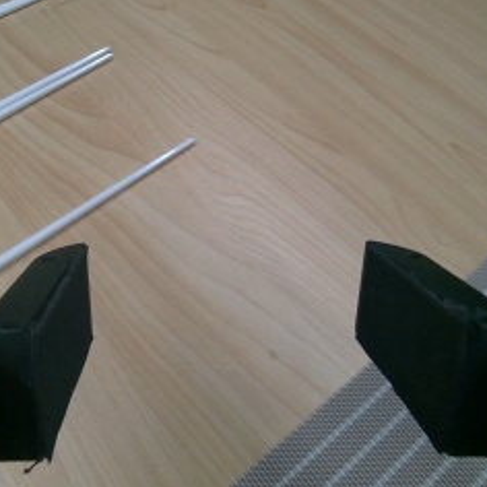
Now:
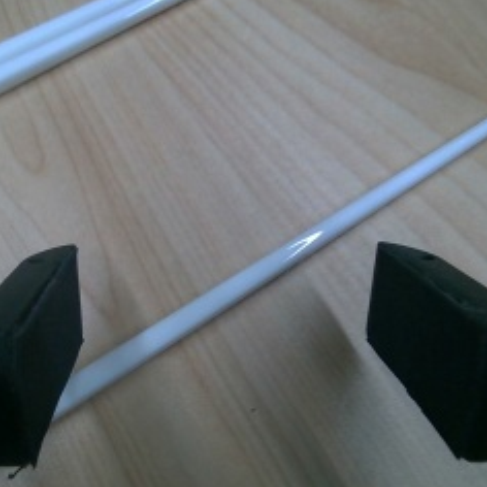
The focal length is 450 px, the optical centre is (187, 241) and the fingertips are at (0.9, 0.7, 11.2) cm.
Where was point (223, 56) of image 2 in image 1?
[11, 153]
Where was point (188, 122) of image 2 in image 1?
out of view
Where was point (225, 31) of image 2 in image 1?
[13, 139]
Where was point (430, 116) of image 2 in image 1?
[112, 172]
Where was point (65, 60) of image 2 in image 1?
out of view
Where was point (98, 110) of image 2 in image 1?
out of view
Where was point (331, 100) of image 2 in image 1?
[63, 169]
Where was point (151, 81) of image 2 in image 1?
out of view
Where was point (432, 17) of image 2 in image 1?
[123, 121]
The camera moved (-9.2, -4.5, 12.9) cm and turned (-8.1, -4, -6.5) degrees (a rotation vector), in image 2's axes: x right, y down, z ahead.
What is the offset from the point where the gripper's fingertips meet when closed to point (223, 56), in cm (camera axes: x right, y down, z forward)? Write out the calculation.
In image 1: (11, 153)
Lens distortion: small
Corrected for the turn = (11, 153) rotated by (8.1, 4, 6.5) degrees = (55, 69)
Shift in x = 55 - 223 = -168 px
Pixels from centre = 55 - 187 = -132 px
Depth = (focal length * move right - pixels from centre * move ahead) / shift = (450 * (-9.2) - (-132) * 12.9) / (-168) = (-4140 - (-1702.8)) / (-168) = -2437.2 / (-168) = 14.5 cm
Right of the camera = (x - centre x) * depth / focal length = (223 - 187) * 14.5 / 450 = 1.2 cm
Down from the camera = (y - centre y) * depth / focal length = (56 - 241) * 14.5 / 450 = -6.0 cm
Offset = (right, down, depth) - fingertips = (1.2, -6.0, 14.5) - (0.9, 0.7, 11.2) = (0.3, -6.7, 3.3) cm
Between the fingers? no
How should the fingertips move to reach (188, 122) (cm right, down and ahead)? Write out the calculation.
In image 1: out of view, so can't triangulate
Estimated depth: about 13.4 cm
Right of the camera = (x - centre x) * depth / focal length = (188 - 187) * 13.4 / 450 = 0.0 cm
Down from the camera = (y - centre y) * depth / focal length = (122 - 241) * 13.4 / 450 = -3.5 cm
Offset = (right, down, depth) - fingertips = (0.0, -3.5, 13.4) - (0.9, 0.7, 11.2) = (-0.9, -4.2, 2.2) cm
Between the fingers? no
